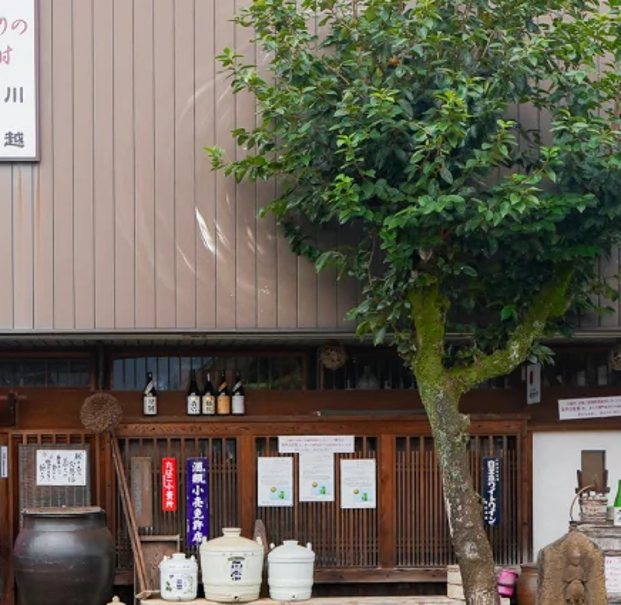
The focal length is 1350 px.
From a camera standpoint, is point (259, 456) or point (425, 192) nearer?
point (425, 192)

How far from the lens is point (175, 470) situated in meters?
13.8

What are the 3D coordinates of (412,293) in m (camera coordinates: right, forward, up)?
(0.87, 11.73, 0.08)

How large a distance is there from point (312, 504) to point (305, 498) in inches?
4.3

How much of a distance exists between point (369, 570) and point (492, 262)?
3785 millimetres

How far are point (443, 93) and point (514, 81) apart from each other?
72cm

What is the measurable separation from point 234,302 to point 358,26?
3.04m

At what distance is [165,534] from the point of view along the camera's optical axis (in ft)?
45.3

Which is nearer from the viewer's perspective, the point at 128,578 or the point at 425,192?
the point at 425,192

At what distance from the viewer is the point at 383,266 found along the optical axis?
41.7 feet

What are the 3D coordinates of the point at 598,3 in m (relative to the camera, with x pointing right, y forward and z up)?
(2.55, 12.05, 2.65)

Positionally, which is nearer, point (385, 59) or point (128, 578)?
point (385, 59)

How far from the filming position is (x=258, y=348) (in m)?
14.3

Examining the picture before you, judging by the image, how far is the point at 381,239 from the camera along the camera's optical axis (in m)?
11.5

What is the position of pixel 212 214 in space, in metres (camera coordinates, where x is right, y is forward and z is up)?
(-0.92, 12.70, 0.83)

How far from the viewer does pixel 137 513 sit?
1380 centimetres

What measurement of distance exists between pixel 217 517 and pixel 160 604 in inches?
50.2

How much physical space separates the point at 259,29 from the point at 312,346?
4.01m

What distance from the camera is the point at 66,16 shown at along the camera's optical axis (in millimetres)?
12556

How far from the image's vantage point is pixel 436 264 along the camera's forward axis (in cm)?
1165

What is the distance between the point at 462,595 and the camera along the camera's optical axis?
1350cm
